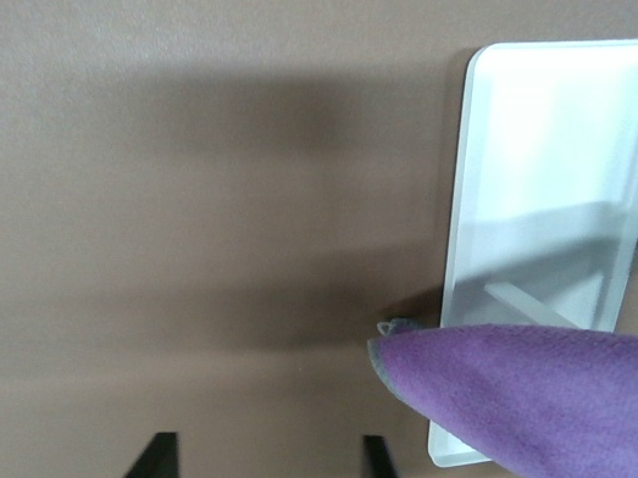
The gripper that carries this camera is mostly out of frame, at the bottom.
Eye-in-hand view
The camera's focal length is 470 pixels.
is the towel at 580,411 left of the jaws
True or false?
false
